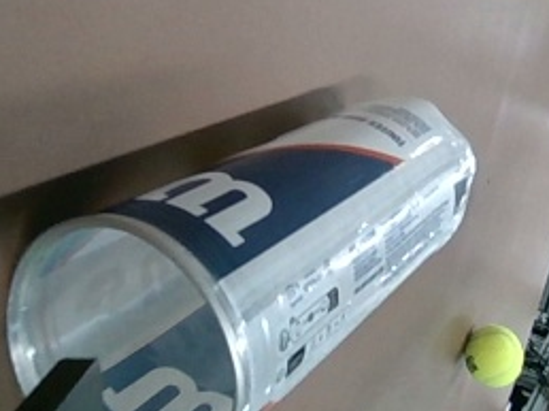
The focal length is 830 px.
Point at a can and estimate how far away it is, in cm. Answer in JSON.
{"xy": [213, 286], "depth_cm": 20.6}
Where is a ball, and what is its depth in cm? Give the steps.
Position in the image: (492, 352)
Endpoints: (493, 326), (493, 386)
Apparent size = 386 − 326 = 60 px
Actual size ≈ 6.5 cm
Depth = focal length × actual size / apparent size = 830 × 6.5 / 60 = 89.9 cm
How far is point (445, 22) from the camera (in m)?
0.504
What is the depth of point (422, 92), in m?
0.507
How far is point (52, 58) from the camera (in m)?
0.215
